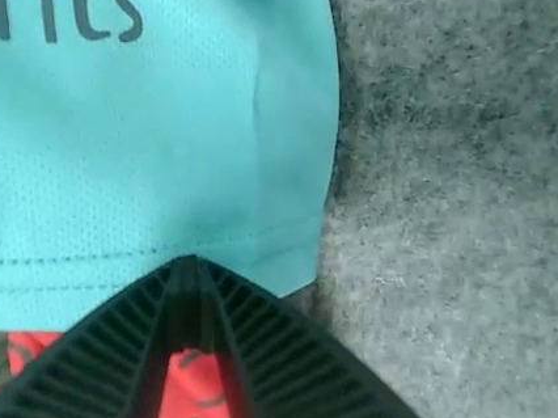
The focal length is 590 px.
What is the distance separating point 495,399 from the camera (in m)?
0.20

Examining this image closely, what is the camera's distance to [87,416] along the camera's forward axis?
84mm

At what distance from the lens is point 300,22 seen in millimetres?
154

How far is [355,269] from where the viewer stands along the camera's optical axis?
0.629 feet

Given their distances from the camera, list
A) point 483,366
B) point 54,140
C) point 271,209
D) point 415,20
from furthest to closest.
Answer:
1. point 483,366
2. point 415,20
3. point 271,209
4. point 54,140

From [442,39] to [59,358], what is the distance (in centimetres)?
13.7

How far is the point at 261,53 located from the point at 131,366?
0.08m

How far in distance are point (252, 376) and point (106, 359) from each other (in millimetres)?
23

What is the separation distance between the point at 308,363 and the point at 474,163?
10.8 cm

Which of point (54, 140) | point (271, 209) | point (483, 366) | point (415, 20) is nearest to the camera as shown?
point (54, 140)

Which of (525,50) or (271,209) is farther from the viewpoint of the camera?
(525,50)

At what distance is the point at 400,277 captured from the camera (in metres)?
0.19

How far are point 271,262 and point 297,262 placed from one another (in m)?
0.01

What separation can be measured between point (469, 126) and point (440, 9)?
35mm

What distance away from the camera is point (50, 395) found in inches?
3.44

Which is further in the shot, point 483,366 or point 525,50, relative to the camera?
point 483,366

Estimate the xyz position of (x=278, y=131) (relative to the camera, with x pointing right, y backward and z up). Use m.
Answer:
(0.000, -0.136, 0.018)

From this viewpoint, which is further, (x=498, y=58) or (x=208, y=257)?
(x=498, y=58)

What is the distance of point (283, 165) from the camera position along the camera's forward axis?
0.14 metres

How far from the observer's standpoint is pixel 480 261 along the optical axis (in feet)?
0.62

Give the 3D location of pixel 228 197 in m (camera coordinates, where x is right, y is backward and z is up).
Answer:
(-0.011, -0.125, 0.002)

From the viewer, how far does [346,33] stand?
0.578ft

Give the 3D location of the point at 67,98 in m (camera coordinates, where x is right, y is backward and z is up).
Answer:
(-0.041, -0.110, 0.021)
